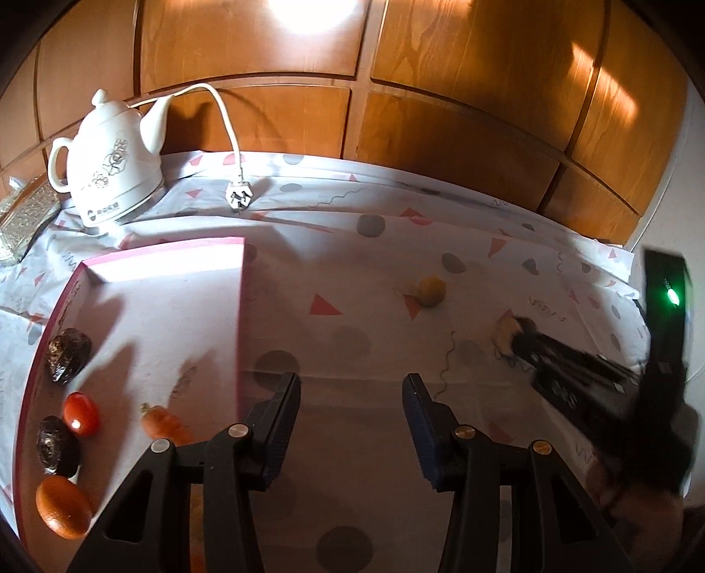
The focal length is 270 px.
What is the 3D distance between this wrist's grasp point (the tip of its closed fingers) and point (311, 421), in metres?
0.045

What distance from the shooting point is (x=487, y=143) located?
337 millimetres

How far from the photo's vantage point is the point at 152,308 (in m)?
0.177

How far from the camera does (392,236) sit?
28.1cm

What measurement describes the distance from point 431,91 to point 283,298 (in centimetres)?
35.7

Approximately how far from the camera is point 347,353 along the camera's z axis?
187 millimetres

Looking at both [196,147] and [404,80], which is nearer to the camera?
[404,80]

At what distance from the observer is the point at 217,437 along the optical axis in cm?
7.1

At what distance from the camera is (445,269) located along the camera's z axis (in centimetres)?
27.2

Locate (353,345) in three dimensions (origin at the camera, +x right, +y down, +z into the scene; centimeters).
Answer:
(0.2, 2.7, 19.3)

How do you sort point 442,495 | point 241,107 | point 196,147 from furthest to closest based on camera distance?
point 196,147 > point 241,107 > point 442,495

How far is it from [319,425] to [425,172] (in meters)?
0.400

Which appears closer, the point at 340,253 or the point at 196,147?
the point at 340,253

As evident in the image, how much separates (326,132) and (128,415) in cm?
41.5

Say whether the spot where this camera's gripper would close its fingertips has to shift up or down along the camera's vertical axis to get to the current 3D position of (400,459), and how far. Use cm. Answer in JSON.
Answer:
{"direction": "down", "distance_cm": 5.6}

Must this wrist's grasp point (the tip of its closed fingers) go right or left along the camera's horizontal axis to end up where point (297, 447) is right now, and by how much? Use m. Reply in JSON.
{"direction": "left", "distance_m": 0.030}

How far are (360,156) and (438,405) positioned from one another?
39.2 cm

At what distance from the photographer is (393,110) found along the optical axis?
31.5 centimetres

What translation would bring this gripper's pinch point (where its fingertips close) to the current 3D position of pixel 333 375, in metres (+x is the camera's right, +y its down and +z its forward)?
(-0.010, 0.010, 0.043)

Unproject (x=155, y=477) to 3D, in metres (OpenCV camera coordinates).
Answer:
(-0.054, 0.047, 0.049)

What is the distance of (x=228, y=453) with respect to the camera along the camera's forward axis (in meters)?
0.064

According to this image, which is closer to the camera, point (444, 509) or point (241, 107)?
point (444, 509)

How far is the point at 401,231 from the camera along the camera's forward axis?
281 mm

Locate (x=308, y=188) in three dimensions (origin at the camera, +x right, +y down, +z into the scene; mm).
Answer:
(-56, -160, 338)

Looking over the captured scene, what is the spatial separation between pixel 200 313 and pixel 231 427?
0.442 feet

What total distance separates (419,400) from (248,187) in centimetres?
29.2

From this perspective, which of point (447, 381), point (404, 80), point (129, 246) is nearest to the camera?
point (447, 381)
